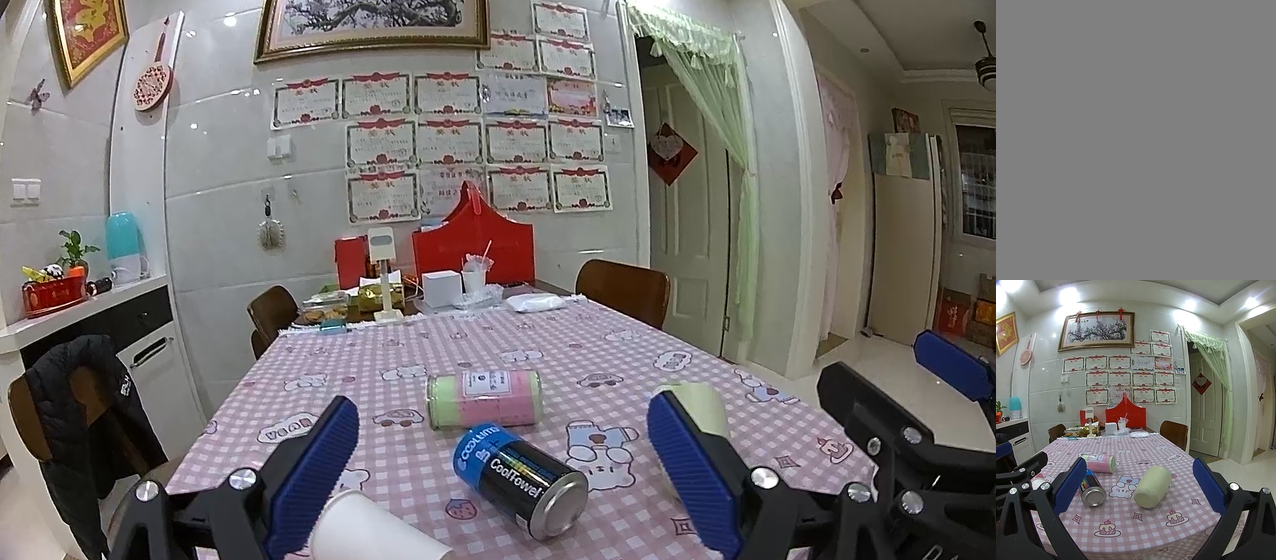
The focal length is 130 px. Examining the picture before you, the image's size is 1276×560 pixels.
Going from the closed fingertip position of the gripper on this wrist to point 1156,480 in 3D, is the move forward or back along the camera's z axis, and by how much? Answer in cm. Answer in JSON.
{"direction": "forward", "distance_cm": 17.3}

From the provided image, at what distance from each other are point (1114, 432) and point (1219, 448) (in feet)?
6.603

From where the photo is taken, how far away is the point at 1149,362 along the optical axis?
1.541 meters

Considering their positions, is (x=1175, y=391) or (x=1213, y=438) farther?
(x=1213, y=438)

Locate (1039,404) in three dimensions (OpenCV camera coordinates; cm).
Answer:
(-121.9, -19.5, 135.9)

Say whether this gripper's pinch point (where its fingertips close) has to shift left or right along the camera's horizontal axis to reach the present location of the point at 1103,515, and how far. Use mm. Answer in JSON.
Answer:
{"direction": "left", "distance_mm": 83}

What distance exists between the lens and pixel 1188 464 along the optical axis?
50.7cm

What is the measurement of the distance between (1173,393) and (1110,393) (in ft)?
2.574

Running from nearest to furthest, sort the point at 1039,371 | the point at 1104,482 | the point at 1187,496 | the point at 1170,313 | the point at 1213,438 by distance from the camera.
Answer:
the point at 1187,496, the point at 1104,482, the point at 1039,371, the point at 1170,313, the point at 1213,438

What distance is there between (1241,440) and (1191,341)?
176.9cm

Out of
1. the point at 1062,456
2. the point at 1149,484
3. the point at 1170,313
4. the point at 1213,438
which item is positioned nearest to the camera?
the point at 1149,484

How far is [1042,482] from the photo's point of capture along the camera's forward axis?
0.259 metres

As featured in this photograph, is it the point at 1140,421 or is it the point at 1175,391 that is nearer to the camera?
the point at 1140,421

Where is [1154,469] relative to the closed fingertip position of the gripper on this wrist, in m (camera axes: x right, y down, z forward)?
(0.047, 0.098, 0.220)

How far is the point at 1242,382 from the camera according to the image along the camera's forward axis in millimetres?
1565

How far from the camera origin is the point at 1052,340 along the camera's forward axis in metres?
1.286

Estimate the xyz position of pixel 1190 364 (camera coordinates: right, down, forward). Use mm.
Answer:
(1111, -1143, 2395)

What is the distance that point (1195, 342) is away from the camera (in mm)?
1576

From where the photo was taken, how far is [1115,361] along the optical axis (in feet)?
4.828

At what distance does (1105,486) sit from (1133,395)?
1272 mm

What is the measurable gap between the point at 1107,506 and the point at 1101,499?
0.030 meters

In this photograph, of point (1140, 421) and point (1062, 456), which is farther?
point (1140, 421)

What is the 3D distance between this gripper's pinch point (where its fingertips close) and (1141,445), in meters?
0.680

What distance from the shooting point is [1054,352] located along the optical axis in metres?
1.318

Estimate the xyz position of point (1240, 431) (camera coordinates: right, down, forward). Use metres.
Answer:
(1.729, 0.191, 1.700)

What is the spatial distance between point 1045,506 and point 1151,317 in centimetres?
207.8

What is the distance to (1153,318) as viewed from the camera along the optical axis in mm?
1477
